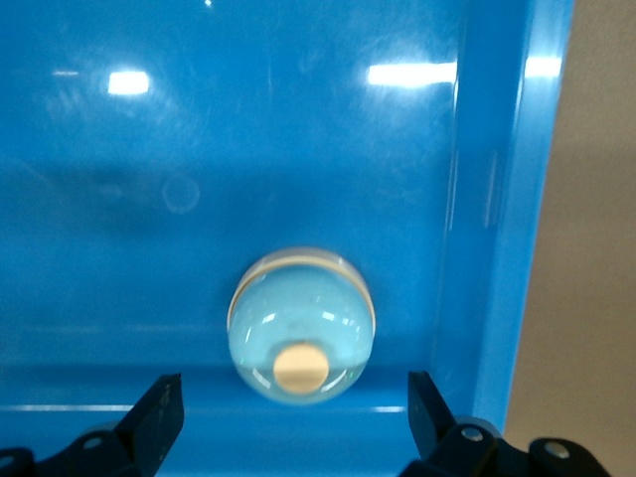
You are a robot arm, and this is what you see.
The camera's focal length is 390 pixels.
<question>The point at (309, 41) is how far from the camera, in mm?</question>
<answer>147mm</answer>
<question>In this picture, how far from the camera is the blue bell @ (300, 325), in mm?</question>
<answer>139mm</answer>
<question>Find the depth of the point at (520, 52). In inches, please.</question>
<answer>4.9in</answer>
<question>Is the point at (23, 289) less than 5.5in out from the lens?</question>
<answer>no</answer>
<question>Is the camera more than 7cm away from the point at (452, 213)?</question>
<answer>yes</answer>
